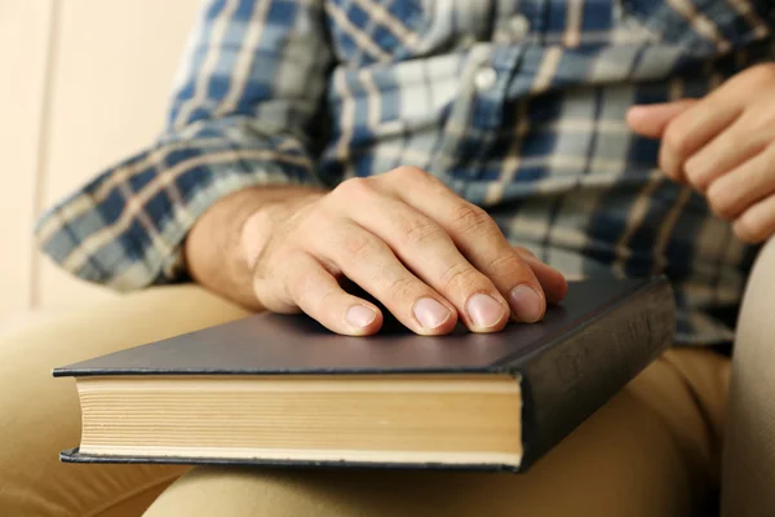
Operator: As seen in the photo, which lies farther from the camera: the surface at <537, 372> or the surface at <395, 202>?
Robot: Looks like the surface at <395, 202>.
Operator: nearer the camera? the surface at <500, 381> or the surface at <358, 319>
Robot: The surface at <500, 381>, it seems.
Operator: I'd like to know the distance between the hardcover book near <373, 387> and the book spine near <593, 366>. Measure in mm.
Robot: My estimate is 87 mm.
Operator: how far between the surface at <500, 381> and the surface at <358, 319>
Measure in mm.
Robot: I get 86 mm.
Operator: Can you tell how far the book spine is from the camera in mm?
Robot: 470 mm, roughly.
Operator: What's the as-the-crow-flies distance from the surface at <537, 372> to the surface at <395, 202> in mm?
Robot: Close to 132 mm.
